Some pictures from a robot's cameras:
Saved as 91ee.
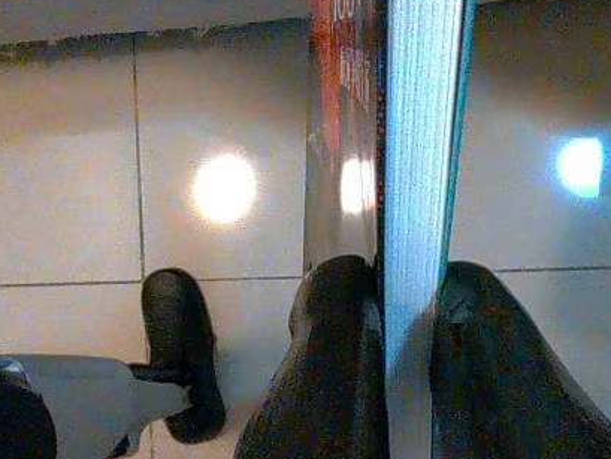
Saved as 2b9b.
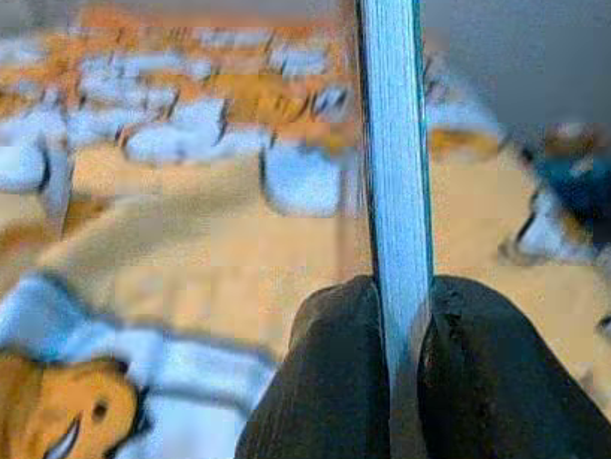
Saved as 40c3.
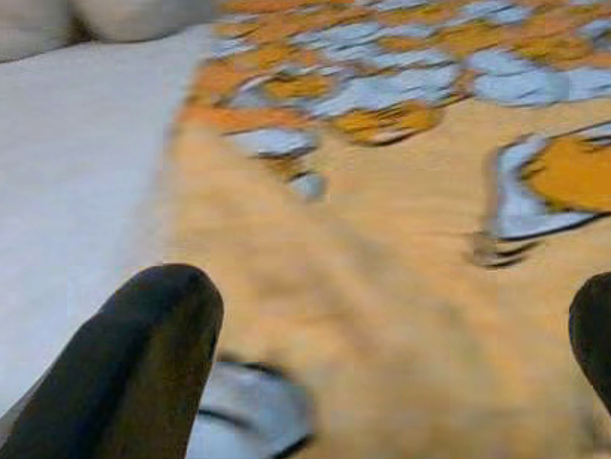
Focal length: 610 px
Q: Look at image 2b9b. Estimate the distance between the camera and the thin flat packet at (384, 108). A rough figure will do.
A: roughly 0.09 m
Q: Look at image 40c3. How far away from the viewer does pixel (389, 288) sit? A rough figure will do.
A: roughly 0.36 m
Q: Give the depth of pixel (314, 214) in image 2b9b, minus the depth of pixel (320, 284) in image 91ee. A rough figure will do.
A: 0.44 m
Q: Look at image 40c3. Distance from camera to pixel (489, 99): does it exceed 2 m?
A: no
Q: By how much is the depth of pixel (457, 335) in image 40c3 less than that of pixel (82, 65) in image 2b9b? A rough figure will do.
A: 0.74 m
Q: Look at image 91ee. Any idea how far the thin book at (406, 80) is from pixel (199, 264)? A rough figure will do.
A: roughly 0.61 m
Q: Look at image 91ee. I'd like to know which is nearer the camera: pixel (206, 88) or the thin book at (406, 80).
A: the thin book at (406, 80)
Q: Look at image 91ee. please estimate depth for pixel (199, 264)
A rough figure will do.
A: roughly 0.67 m
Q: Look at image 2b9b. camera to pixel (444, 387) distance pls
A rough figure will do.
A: roughly 0.07 m
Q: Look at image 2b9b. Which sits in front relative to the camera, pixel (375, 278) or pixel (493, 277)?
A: pixel (375, 278)
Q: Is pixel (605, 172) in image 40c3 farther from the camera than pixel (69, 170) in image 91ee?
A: no
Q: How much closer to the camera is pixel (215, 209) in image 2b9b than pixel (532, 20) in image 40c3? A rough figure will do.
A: 0.47 m
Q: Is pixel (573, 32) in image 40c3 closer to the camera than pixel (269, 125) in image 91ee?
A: no
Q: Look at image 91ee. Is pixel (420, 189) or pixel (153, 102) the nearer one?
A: pixel (420, 189)
